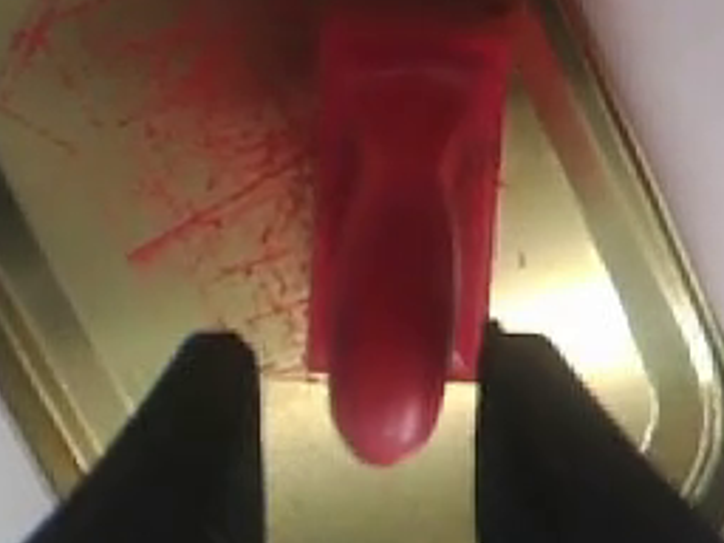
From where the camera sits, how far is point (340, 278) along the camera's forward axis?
145mm

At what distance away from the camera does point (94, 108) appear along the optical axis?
179mm

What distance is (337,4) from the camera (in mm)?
170

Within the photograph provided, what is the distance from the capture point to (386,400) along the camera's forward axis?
0.14 m

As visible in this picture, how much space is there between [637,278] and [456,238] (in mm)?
44

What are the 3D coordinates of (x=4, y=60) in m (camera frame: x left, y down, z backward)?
(0.046, -0.027, -0.176)

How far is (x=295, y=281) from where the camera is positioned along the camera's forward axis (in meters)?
0.19

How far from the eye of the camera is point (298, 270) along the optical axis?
18.5cm

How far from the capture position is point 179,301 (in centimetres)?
18.9

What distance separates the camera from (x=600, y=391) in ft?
0.34

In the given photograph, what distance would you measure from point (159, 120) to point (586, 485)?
0.314 ft

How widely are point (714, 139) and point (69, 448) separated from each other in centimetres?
10.8

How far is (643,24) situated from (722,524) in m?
0.10

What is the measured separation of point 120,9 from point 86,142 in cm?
1.8

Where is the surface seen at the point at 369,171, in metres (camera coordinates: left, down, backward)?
(-0.001, -0.011, -0.147)

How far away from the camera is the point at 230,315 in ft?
0.62

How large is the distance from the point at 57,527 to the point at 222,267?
0.325ft

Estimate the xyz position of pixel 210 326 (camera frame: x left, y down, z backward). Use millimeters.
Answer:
(20, 7, -190)
